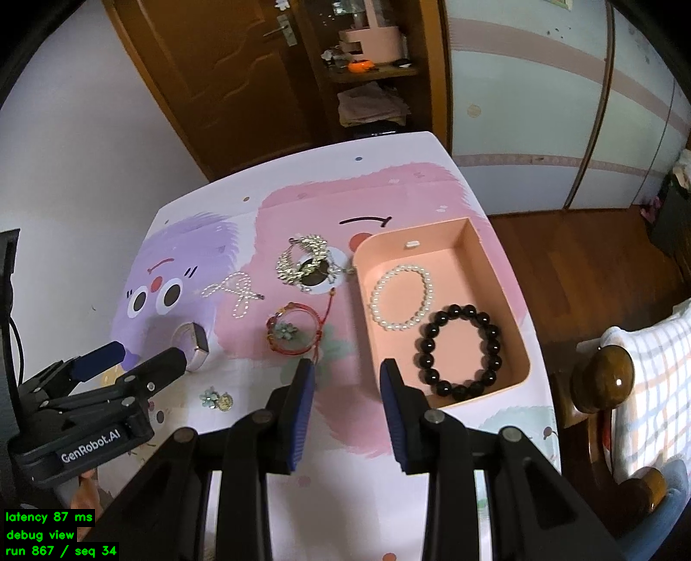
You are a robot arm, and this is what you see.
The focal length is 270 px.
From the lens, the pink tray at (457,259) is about 28.5 cm away.
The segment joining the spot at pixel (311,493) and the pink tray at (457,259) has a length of 29.3 cm.
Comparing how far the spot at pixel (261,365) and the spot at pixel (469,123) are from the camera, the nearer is the spot at pixel (261,365).
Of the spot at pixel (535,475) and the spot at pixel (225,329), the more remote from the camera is the spot at pixel (225,329).
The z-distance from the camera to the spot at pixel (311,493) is 19.7 cm.
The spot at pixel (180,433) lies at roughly 6.4 cm from the camera.
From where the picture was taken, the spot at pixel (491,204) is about 103.9 cm away.
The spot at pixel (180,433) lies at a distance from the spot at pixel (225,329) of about 26.2 cm.
